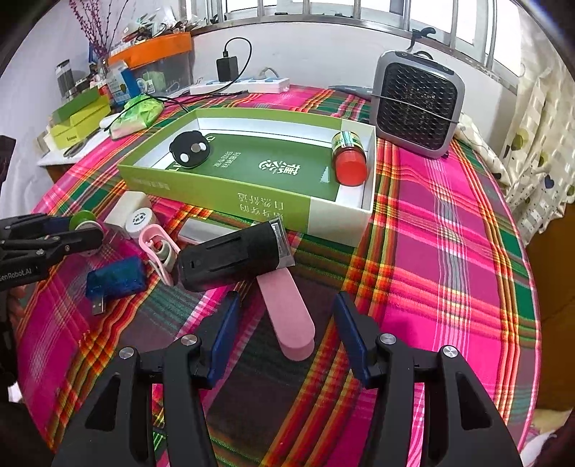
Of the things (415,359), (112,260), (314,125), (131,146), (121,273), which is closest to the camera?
(415,359)

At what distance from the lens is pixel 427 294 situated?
12.4cm

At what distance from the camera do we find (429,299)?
0.121 meters

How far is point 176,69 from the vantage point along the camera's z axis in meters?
0.483

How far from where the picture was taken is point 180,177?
15.1cm

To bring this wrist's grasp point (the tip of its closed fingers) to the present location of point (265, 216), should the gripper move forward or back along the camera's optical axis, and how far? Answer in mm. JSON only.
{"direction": "forward", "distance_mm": 25}

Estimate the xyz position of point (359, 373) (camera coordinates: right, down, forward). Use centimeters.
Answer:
(2.8, 5.0, 6.9)

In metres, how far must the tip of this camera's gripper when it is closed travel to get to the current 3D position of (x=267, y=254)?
0.036

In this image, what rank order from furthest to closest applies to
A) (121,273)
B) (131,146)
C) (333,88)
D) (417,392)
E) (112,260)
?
(333,88)
(131,146)
(112,260)
(121,273)
(417,392)

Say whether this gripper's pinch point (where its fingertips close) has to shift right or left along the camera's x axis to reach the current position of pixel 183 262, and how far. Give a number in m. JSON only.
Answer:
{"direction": "left", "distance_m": 0.061}

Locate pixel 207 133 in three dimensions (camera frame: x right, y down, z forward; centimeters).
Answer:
(-10.6, -14.6, 26.3)

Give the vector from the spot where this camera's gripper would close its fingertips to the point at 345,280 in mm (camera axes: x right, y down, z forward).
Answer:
(36, -12, 3)

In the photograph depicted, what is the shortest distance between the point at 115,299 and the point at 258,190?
129 mm

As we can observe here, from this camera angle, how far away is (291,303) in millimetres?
103

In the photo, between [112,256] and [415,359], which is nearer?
[415,359]

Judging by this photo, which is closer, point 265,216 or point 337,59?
point 265,216

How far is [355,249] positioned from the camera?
0.483 ft

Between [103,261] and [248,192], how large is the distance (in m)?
0.139

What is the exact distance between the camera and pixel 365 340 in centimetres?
7.5

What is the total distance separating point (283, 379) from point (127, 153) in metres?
0.362

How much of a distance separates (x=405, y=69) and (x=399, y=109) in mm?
54

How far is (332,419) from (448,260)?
0.141 metres

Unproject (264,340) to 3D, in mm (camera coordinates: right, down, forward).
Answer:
(-12, 54, 111)

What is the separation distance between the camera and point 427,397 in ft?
0.182

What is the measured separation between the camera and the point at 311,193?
7.09 inches

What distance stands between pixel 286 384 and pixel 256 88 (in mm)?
508

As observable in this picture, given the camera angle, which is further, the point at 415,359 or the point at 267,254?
the point at 267,254
